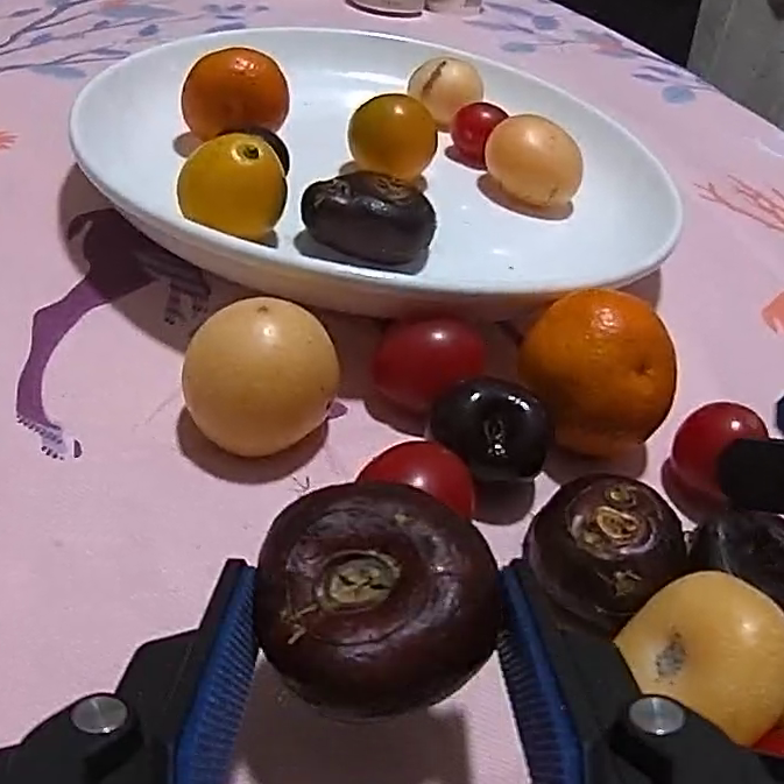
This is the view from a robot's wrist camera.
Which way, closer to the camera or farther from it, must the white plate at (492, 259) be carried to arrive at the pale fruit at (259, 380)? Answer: closer
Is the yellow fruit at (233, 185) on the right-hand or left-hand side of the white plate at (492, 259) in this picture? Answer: left
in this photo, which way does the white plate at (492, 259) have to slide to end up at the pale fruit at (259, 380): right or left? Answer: left
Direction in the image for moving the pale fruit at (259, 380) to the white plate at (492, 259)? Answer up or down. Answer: up
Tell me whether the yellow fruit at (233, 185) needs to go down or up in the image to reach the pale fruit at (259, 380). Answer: down
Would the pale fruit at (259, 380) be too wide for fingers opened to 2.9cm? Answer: Yep
